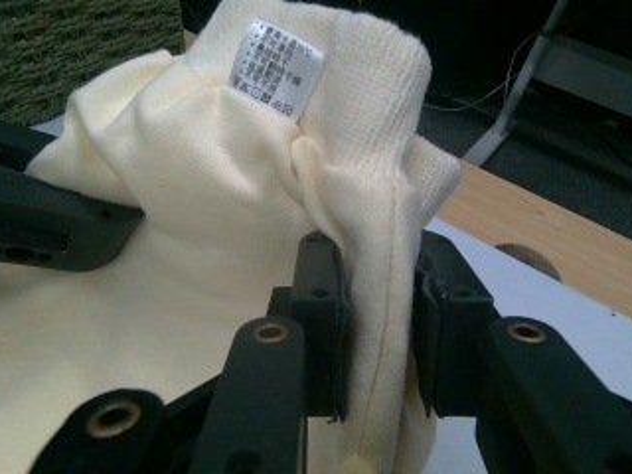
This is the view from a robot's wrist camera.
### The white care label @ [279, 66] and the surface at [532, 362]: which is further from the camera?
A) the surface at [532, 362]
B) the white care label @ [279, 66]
B

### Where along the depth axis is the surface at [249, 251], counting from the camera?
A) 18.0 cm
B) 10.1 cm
B

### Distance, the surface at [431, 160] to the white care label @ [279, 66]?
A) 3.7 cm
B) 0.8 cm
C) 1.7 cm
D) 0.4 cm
A

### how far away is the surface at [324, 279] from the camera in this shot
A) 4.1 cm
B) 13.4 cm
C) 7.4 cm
C

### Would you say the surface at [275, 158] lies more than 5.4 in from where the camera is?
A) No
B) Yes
A

